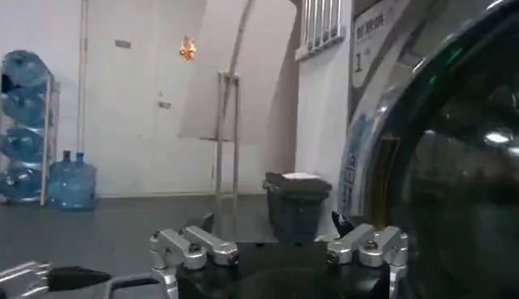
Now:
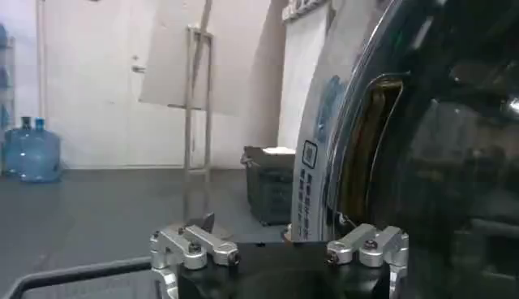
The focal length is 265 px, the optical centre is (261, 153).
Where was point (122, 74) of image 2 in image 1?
[149, 110]
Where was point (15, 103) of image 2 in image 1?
[58, 139]
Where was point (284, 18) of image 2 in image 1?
[297, 58]
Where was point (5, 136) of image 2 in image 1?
[49, 168]
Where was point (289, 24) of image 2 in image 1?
[302, 63]
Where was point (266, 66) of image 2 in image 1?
[280, 98]
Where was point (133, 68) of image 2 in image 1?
[158, 104]
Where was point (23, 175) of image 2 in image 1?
[63, 204]
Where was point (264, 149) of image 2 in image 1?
[284, 175]
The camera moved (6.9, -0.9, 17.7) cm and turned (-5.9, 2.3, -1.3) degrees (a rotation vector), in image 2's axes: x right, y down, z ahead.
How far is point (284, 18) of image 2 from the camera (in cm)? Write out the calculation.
In image 1: (297, 58)
Lens distortion: small
Corrected for the turn = (297, 58) rotated by (5.9, -2.3, 1.3) degrees = (290, 27)
Disparity in y = 27 − 18 = 9 px, too small to triangulate
Depth ≈ 210.9 cm
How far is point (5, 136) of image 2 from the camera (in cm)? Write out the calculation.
In image 1: (49, 168)
Lens distortion: small
Corrected for the turn = (49, 168) rotated by (5.9, -2.3, 1.3) degrees = (31, 136)
Disparity in x = 31 − 5 = 26 px
Pixels from centre = 31 − 261 = -230 px
Depth = (focal length × move right − pixels from centre × move ahead) ÷ disparity = (265 × 6.9 − (-230) × 17.7) ÷ 26 = (1828.5 − (-4071)) ÷ 26 = 5899.5 ÷ 26 = 226.9 cm
